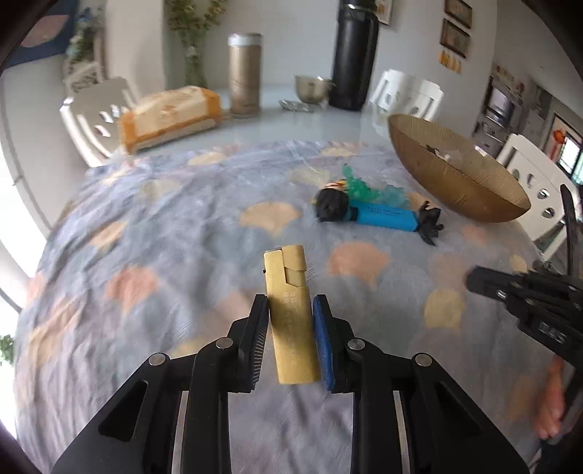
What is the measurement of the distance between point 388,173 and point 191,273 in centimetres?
28.1

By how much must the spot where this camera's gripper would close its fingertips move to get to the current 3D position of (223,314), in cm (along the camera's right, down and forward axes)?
(-4.4, 1.3, 1.1)

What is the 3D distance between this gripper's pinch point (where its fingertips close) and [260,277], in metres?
0.04

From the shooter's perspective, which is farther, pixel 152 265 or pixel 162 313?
pixel 152 265

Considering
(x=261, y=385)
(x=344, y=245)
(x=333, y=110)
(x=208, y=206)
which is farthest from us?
(x=333, y=110)

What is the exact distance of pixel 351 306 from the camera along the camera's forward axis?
0.15 metres

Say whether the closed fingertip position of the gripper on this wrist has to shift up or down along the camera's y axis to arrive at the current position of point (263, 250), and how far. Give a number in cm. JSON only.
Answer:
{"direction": "up", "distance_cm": 2.9}

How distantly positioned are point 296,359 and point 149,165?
318mm

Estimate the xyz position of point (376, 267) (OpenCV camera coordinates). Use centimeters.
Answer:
(7.3, 2.0, 17.8)

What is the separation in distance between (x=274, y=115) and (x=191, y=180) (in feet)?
1.00

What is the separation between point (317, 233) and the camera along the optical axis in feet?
0.66

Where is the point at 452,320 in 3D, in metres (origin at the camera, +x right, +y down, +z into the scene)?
(0.138, 0.064, 0.143)

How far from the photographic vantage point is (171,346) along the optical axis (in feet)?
0.40

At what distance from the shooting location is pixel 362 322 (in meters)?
0.14

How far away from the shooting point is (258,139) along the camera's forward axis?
0.33 m

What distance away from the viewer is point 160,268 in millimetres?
160

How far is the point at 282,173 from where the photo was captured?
0.863 feet

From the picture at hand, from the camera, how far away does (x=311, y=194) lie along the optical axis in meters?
0.24

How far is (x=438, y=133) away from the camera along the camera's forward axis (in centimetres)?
32.5

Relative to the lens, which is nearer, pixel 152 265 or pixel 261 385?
pixel 261 385

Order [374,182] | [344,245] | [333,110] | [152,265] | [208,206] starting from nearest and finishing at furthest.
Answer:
[152,265] < [344,245] < [208,206] < [374,182] < [333,110]

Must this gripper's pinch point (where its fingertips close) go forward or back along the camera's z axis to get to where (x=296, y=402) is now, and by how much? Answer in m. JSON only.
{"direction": "back", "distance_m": 0.024}

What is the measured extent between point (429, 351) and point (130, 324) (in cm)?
21.9

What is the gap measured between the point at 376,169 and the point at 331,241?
0.17 meters

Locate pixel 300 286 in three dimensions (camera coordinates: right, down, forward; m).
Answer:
(0.007, 0.023, 0.121)

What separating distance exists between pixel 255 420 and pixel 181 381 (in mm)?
66
